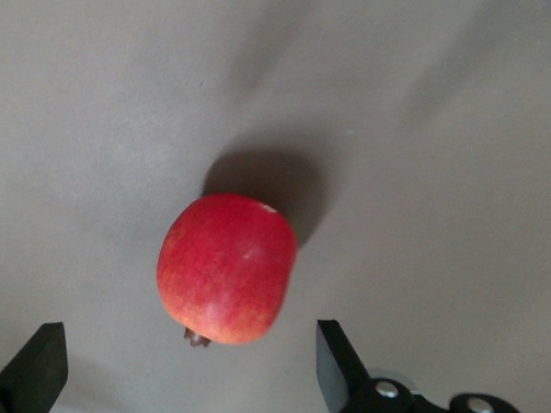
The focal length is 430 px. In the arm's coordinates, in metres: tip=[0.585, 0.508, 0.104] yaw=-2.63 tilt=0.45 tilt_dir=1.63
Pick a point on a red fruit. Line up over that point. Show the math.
Red fruit: pixel (228, 254)
Where the gripper would land: (213, 258)
Gap right in the picture ≈ 0.007 m
Gap up in the picture ≈ 0.001 m
Picture right, in the arm's axes = (cos(yaw), sin(yaw)) = (cos(-2.63), sin(-2.63)) = (-0.872, -0.490)
Picture up, in the arm's axes = (-sin(yaw), cos(yaw)) = (0.490, -0.872)
Move = gap right × picture right + gap up × picture up = 0.007 × (-0.872, -0.490) + 0.001 × (0.490, -0.872) = (-0.006, -0.004) m
Target = tip + move = (0.585, 0.508) + (-0.006, -0.004) = (0.579, 0.504) m
Length of the move = √((-0.006)² + (-0.004)²) = 0.007 m
Lined up before moving (within 0.02 m)? 0.007 < 0.02, so yes
